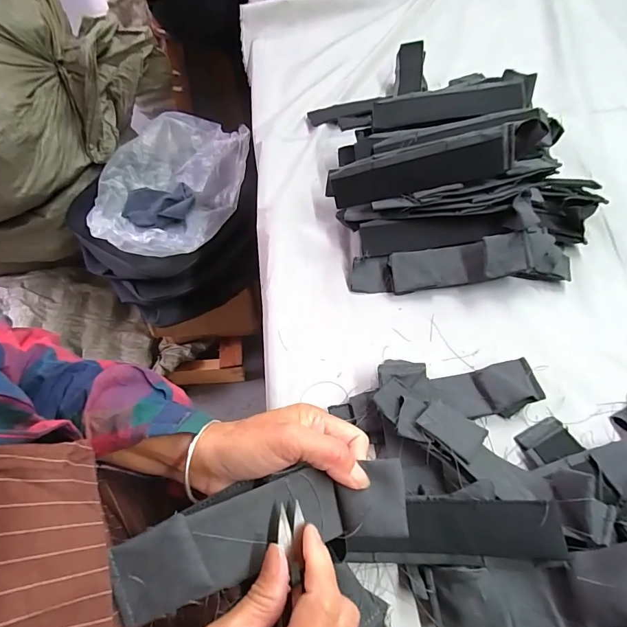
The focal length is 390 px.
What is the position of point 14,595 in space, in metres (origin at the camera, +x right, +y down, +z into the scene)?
(-0.130, 0.123, 0.150)

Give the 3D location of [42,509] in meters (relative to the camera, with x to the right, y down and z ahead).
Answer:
(-0.132, 0.096, 0.173)

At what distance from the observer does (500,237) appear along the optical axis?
1.520 feet

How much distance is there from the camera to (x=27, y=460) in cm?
17.4

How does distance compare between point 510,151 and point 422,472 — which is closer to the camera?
point 422,472

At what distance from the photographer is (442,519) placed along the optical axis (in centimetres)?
30.5

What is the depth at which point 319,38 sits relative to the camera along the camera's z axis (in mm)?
923

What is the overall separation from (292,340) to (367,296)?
109mm

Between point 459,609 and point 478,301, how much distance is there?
12.55 inches

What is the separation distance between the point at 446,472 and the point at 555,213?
1.257 ft

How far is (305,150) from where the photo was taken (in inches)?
25.79

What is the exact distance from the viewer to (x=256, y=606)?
191mm

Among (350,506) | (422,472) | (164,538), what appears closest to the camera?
(164,538)

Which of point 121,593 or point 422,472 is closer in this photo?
point 121,593

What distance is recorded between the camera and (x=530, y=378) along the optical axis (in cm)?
39.5

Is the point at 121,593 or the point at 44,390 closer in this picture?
the point at 121,593

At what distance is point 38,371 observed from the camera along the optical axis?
27.4cm

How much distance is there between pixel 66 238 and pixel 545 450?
4.102ft

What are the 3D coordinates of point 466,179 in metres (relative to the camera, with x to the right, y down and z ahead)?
(0.170, -0.148, 0.472)

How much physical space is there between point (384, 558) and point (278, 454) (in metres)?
0.152

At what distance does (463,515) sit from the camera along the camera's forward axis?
0.302m

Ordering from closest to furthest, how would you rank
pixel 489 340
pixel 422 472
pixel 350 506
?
pixel 350 506 < pixel 422 472 < pixel 489 340

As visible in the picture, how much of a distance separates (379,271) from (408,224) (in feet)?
0.213
